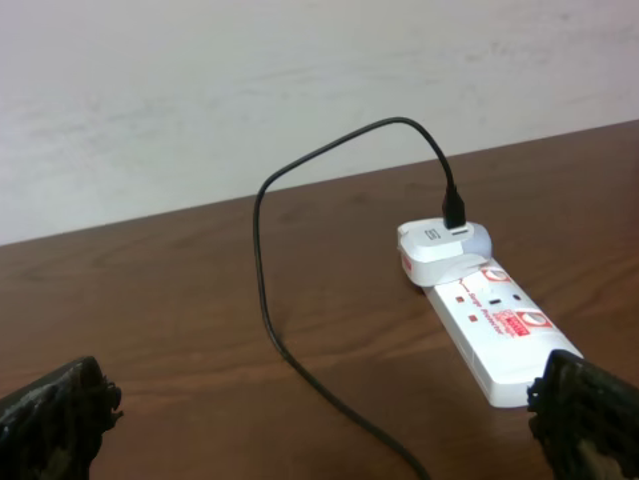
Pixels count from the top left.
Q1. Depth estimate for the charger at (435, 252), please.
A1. Around 33.5 centimeters.

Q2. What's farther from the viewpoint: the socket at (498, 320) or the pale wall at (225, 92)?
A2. That would be the pale wall.

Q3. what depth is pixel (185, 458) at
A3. Its depth is about 27.4 centimeters.

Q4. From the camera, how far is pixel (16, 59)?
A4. Roughly 49.3 centimeters from the viewpoint.

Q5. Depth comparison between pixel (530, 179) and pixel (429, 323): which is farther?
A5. The more distant is pixel (530, 179).

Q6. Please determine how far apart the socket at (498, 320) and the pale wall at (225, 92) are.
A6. Just about 41.5 centimeters.

